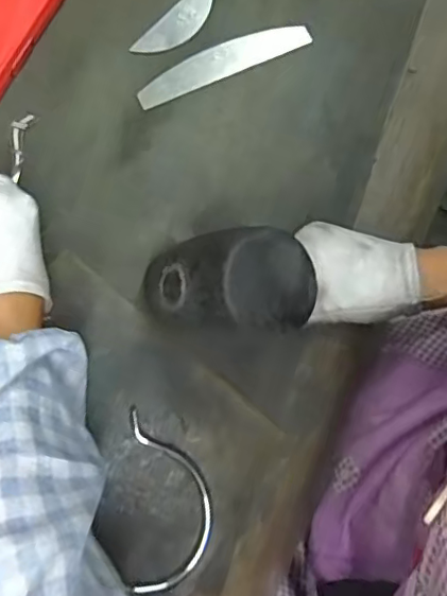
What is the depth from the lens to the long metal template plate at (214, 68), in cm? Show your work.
Edge pixels: (136, 96), (306, 27)
Physical size across the line of sight: about 15.4 cm
Apparent size = sqrt((306 - 136)^2 + (96 - 27)^2) = 183 px
Focal length: about 610 px
Distance from the camera = focal length * physical size / apparent size = 610 * 15.4 / 183 = 51.3 cm
